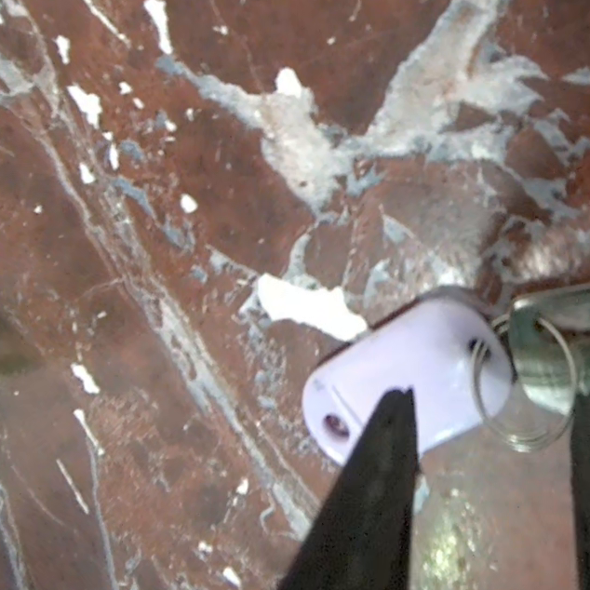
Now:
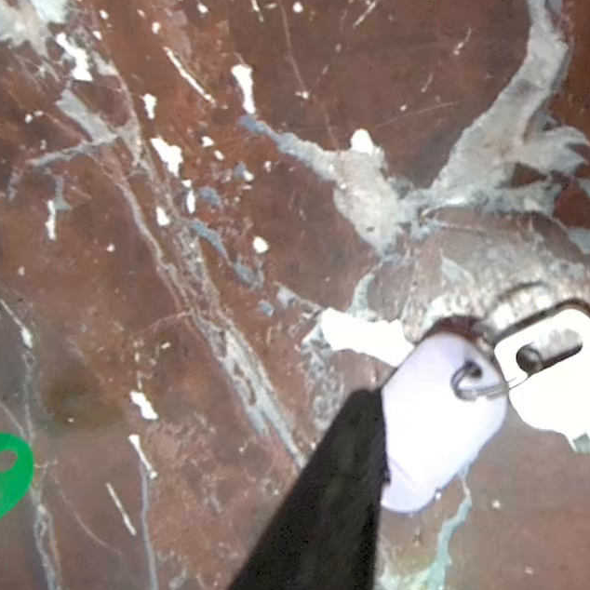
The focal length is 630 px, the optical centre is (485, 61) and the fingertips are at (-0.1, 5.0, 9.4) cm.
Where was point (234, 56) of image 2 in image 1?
out of view
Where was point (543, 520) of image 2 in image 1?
[508, 512]
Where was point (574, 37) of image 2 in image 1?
out of view
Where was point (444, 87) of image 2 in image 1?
[375, 15]
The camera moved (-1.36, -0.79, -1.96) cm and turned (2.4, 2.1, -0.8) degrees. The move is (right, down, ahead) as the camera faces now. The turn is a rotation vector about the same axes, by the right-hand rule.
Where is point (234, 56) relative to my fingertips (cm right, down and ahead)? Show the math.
In image 1: out of view, so can't triangulate
Estimated depth ~ 13.5 cm
Right of the camera = (x - centre x) * depth / focal length = (234 - 485) * 13.5 / 630 = -5.4 cm
Down from the camera = (y - centre y) * depth / focal length = (56 - 61) * 13.5 / 630 = -0.1 cm
Offset = (right, down, depth) - fingertips = (-5.4, -0.1, 13.5) - (-0.1, 5.0, 9.4) = (-5.3, -5.1, 4.1) cm
Would closing now pinch that exact spot? no
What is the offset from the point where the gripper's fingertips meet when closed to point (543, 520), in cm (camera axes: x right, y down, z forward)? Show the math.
In image 1: (508, 512)
Lens distortion: small
With the camera's turn undone = (508, 512) rotated by (-2.4, -2.1, 0.8) degrees = (479, 553)
Disparity in x = 479 - 543 = -64 px
Pixels from centre = 479 - 485 = -6 px
Depth = (focal length * move right - pixels from centre * move ahead) / disparity = (630 * (-1.36) - (-6) * (-1.96)) / (-64) = (-856.8 - 11.76) / (-64) = -868.56 / (-64) = 13.6 cm
Right of the camera ~ 1.3 cm
Down from the camera ~ 9.3 cm
Offset = (right, down, depth) - fingertips = (1.3, 9.3, 13.6) - (-0.1, 5.0, 9.4) = (1.4, 4.3, 4.2) cm
Would closing now pinch that exact spot? no
